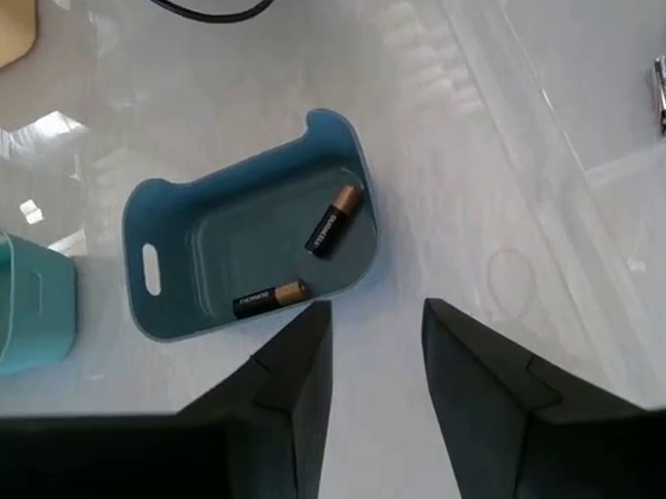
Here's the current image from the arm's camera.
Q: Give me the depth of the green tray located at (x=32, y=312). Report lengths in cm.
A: That's 31.0 cm.
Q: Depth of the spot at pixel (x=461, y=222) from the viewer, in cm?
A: 26.8 cm from the camera.
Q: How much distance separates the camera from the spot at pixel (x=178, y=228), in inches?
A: Approximately 12.3 in.
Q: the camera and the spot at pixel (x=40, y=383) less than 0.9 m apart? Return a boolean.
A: True
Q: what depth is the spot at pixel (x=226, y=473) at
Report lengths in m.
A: 0.036 m.
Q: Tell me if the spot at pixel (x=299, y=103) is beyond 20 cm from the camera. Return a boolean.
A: True
